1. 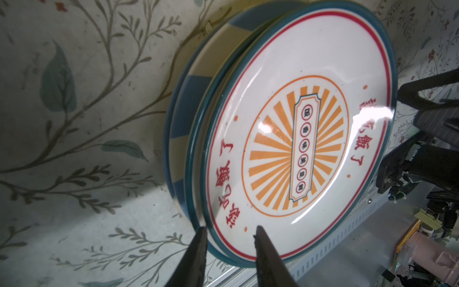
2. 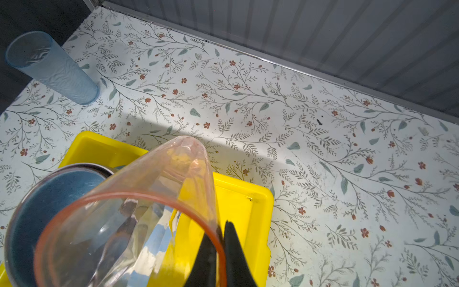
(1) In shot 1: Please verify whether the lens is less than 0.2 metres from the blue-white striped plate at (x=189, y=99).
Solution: yep
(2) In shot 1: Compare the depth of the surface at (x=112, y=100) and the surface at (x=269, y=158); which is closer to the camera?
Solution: surface at (x=112, y=100)
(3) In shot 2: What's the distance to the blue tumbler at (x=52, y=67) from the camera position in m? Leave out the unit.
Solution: 0.31
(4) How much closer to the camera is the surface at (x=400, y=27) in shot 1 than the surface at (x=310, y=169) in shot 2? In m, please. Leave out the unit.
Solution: 0.17
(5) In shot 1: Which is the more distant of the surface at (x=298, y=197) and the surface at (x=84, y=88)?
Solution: surface at (x=298, y=197)
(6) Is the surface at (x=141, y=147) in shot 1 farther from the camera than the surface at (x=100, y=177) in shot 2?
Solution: nope
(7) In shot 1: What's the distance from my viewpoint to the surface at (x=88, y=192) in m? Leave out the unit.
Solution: 0.10
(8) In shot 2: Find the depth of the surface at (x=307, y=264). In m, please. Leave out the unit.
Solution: 0.31
